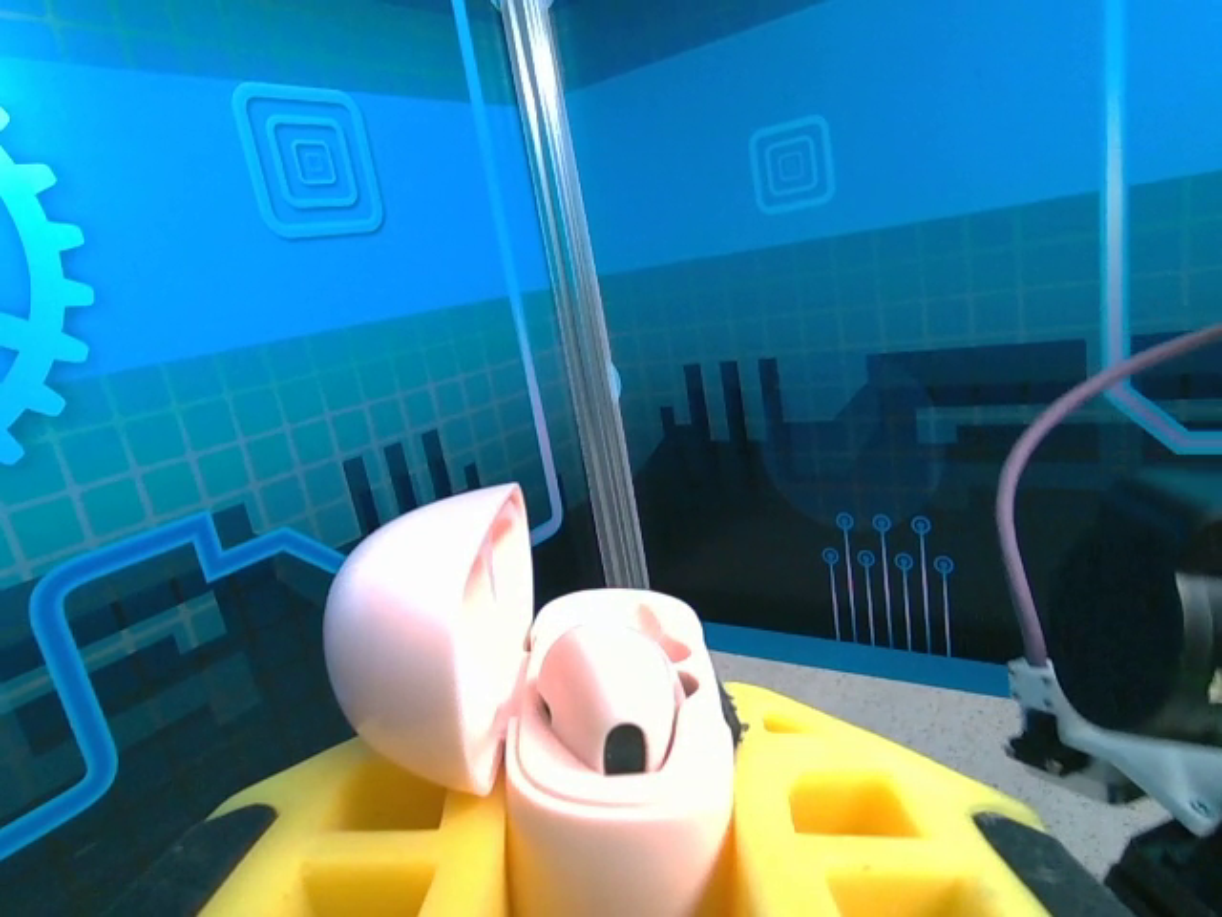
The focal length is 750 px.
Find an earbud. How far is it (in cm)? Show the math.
Pixel: (608, 686)
Opposite edges: (589, 767), (625, 627)
Apparent span = sqrt((625 - 589)^2 + (767 - 627)^2) = 145 px
Real span ≈ 1.3 cm
Distance from the camera = focal length * real span / apparent span = 750 * 1.3 / 145 = 6.7 cm
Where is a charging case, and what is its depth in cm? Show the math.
Pixel: (434, 644)
Opposite edges: (393, 522), (709, 882)
Apparent span = sqrt((709 - 393)^2 + (882 - 522)^2) = 479 px
Real span ≈ 4.2 cm
Distance from the camera = focal length * real span / apparent span = 750 * 4.2 / 479 = 6.6 cm
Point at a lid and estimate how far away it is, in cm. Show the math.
Pixel: (430, 602)
Opposite edges: (325, 639), (526, 639)
Apparent span = 526 - 325 = 201 px
Real span ≈ 1.8 cm
Distance from the camera = focal length * real span / apparent span = 750 * 1.8 / 201 = 6.7 cm
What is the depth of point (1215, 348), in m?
0.538
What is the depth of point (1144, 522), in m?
0.192
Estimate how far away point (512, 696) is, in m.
0.067
